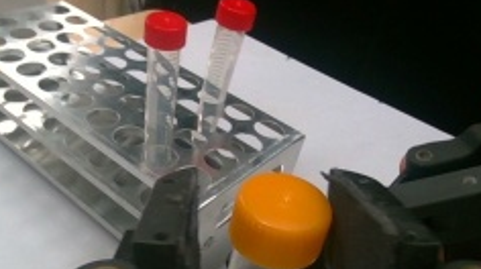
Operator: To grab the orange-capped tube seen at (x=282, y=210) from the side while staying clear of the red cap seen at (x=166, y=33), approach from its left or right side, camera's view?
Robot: right
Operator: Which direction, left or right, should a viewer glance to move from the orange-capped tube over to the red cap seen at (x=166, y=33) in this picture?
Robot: left
